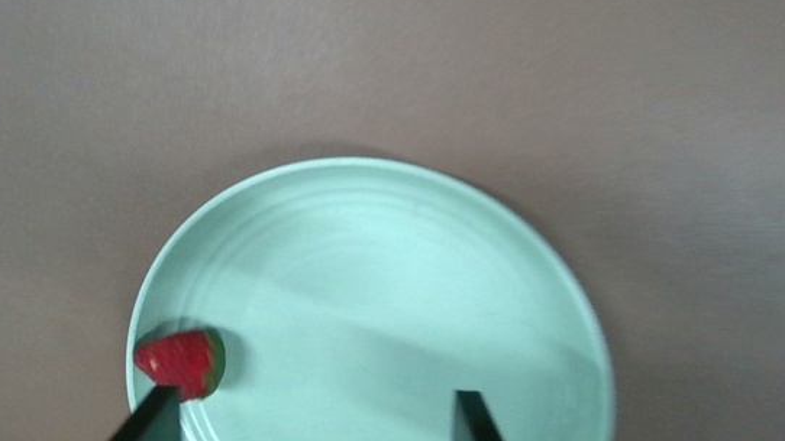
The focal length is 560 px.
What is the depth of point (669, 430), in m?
0.235
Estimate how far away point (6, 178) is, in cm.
26.8
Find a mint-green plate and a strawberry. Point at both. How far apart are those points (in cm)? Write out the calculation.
Mint-green plate: pixel (368, 287), depth ≈ 24.0 cm
Strawberry: pixel (184, 359), depth ≈ 24.0 cm
Difference in the image plane ≈ 8.5 cm
Depth difference = 24.0 − 24.0 = 0.0 cm
Straight-line distance = √(difference in the image plane² + depth difference²) = √(8.5² + 0.0²) = 8.5 cm
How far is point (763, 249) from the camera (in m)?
0.217
